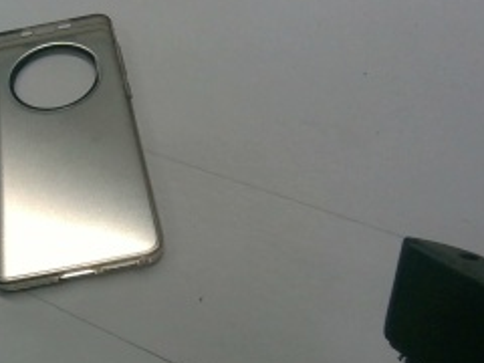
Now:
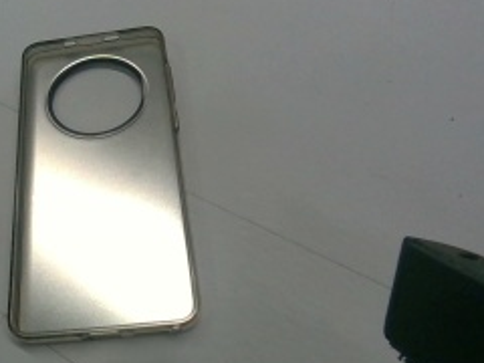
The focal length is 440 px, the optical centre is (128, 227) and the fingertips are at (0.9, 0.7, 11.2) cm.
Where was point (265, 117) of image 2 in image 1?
[206, 82]
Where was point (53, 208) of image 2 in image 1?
[22, 173]
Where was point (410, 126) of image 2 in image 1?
[331, 81]
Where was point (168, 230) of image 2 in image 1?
[129, 182]
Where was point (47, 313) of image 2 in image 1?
[23, 260]
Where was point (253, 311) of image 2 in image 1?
[210, 241]
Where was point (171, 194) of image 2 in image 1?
[129, 152]
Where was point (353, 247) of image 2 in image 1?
[294, 182]
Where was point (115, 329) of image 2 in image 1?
[88, 265]
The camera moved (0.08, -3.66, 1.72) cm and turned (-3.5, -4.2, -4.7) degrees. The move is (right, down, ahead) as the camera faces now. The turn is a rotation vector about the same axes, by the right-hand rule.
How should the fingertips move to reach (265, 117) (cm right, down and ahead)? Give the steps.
Same point in image 1: (206, 82)
Lens distortion: small
With the camera's turn undone = (206, 82) rotated by (3.5, 4.2, 4.7) degrees = (255, 57)
Parallax in y = 57 - 117 = -60 px
Pixels from centre = 57 - 227 = -170 px
Depth = (focal length * move down - pixels from centre * move ahead) / parallax = (440 * (-3.66) - (-170) * 1.72) / (-60) = (-1610.4 - (-292.4)) / (-60) = -1318 / (-60) = 22.0 cm
Right of the camera = (x - centre x) * depth / focal length = (265 - 128) * 22.0 / 440 = 6.8 cm
Down from the camera = (y - centre y) * depth / focal length = (117 - 227) * 22.0 / 440 = -5.5 cm
Offset = (right, down, depth) - fingertips = (6.8, -5.5, 22.0) - (0.9, 0.7, 11.2) = (5.9, -6.2, 10.8) cm
Between the fingers? no
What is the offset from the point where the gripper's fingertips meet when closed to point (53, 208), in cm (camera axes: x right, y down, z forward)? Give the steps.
Same point in image 1: (22, 173)
Lens distortion: small
With the camera's turn undone = (22, 173) rotated by (3.5, 4.2, 4.7) degrees = (61, 139)
Parallax in y = 139 - 208 = -69 px
Pixels from centre = 139 - 227 = -88 px
Depth = (focal length * move down - pixels from centre * move ahead) / parallax = (440 * (-3.66) - (-88) * 1.72) / (-69) = (-1610.4 - (-151.36)) / (-69) = -1459.04 / (-69) = 21.1 cm
Right of the camera = (x - centre x) * depth / focal length = (53 - 128) * 21.1 / 440 = -3.6 cm
Down from the camera = (y - centre y) * depth / focal length = (208 - 227) * 21.1 / 440 = -0.9 cm
Offset = (right, down, depth) - fingertips = (-3.6, -0.9, 21.1) - (0.9, 0.7, 11.2) = (-4.5, -1.6, 9.9) cm
Between the fingers? no
